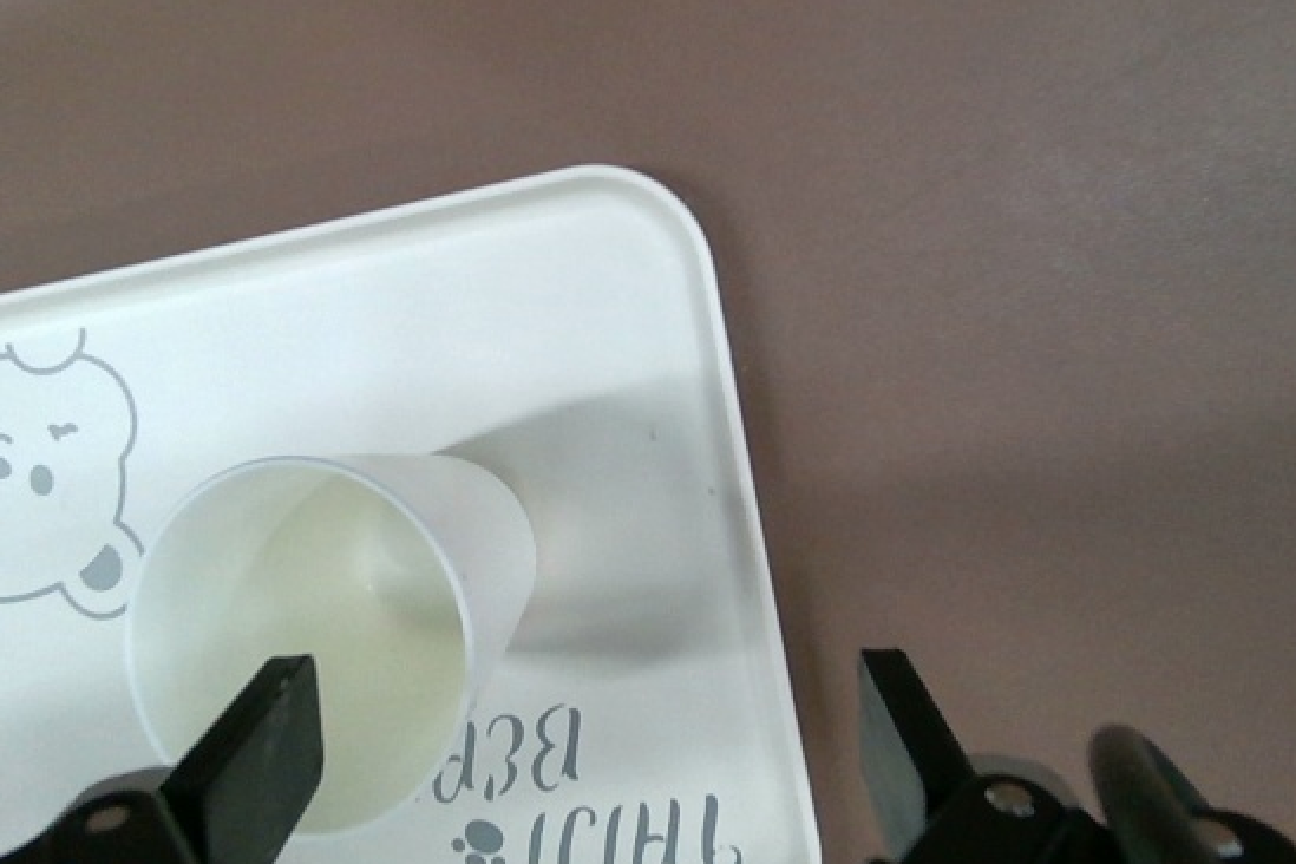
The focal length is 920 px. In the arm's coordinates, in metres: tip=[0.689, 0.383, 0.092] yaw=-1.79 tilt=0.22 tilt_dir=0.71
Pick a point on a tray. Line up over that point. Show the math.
Tray: pixel (529, 329)
Where the gripper would land: (664, 553)
Error right in the picture ~ -0.037 m
Error up in the picture ~ 0.062 m
Picture right, in the arm's axes = (cos(yaw), sin(yaw)) = (cos(-1.79), sin(-1.79)) = (-0.217, -0.976)
Picture up, in the arm's axes = (-sin(yaw), cos(yaw)) = (0.976, -0.217)
Move = error right * picture right + error up * picture up = -0.037 * (-0.217, -0.976) + 0.062 * (0.976, -0.217) = (0.069, 0.023) m
Goal = tip + move = (0.689, 0.383) + (0.069, 0.023) = (0.758, 0.406) m
Length of the move = sqrt(0.069**2 + 0.023**2) = 0.073 m
Lined up already (within 0.02 m)? 0.073 >= 0.02, so no
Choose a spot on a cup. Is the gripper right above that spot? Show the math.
Cup: pixel (388, 567)
Where the gripper would land: (664, 553)
Error right in the picture ~ -0.082 m
Error up in the picture ~ -0.006 m
Picture right, in the arm's axes = (cos(yaw), sin(yaw)) = (cos(-1.79), sin(-1.79)) = (-0.217, -0.976)
Picture up, in the arm's axes = (-sin(yaw), cos(yaw)) = (0.976, -0.217)
Move = error right * picture right + error up * picture up = -0.082 * (-0.217, -0.976) + (-0.006) * (0.976, -0.217) = (0.012, 0.081) m
Goal = tip + move = (0.689, 0.383) + (0.012, 0.081) = (0.701, 0.464) m
Length of the move = sqrt(0.012**2 + 0.081**2) = 0.082 m
Lined up (within 0.02 m)? 0.082 >= 0.02, so no
